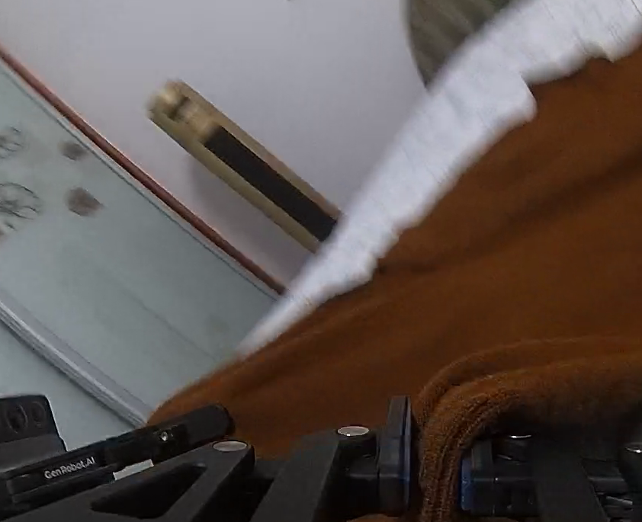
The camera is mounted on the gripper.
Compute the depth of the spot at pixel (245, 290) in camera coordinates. That's 1.611 meters.
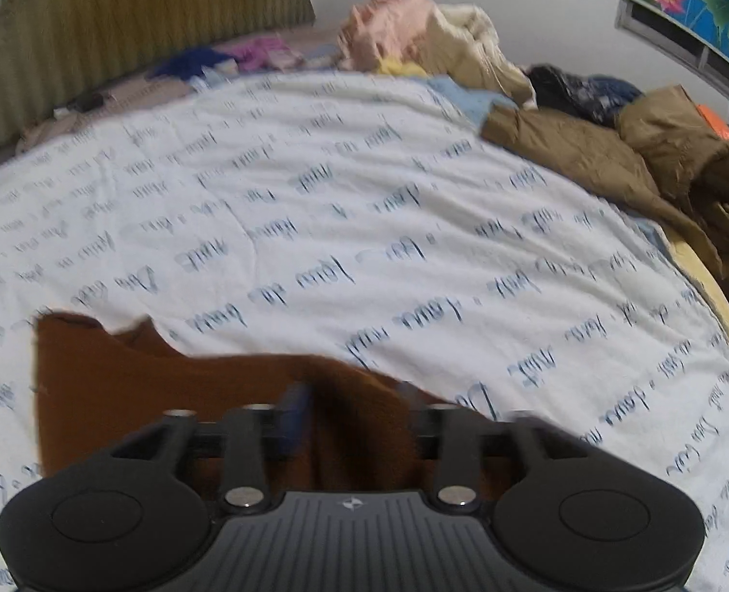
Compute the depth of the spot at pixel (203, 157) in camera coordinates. That's 0.356 meters.
